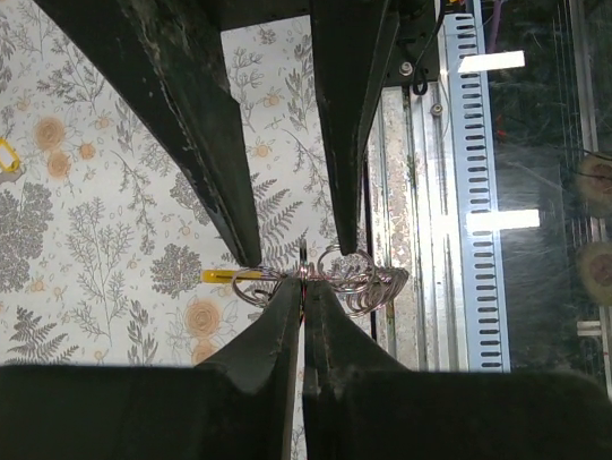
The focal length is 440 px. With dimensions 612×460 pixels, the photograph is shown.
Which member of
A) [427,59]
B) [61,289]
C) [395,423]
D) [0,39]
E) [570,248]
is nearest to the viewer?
[395,423]

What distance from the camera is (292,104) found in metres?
0.484

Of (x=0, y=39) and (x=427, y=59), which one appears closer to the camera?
(x=427, y=59)

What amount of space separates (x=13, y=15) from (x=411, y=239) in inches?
21.76

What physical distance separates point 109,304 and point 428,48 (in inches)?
17.51

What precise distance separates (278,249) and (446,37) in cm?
28.9

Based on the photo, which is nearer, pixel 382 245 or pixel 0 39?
pixel 382 245

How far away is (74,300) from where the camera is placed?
499 mm

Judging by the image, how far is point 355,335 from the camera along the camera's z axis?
0.092 m

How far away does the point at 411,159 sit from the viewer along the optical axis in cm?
46.2

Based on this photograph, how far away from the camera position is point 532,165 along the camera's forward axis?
44.3 centimetres

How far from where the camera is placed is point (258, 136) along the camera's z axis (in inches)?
19.13

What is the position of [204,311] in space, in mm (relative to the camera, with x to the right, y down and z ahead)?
(-110, 87, 477)

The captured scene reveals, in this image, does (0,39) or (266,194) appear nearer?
(266,194)

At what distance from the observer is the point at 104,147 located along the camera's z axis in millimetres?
510

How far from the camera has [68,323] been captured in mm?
497

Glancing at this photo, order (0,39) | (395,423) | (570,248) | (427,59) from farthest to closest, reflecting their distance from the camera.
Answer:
(0,39), (427,59), (570,248), (395,423)

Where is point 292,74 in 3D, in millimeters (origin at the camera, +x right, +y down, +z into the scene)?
(-15, -172, 487)

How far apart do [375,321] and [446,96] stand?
24.7 centimetres

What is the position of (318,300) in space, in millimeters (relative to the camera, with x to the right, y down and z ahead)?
(3, 19, 116)

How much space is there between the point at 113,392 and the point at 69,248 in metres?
0.538

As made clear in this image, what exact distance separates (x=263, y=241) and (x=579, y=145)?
340 mm

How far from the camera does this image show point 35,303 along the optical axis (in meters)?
0.505
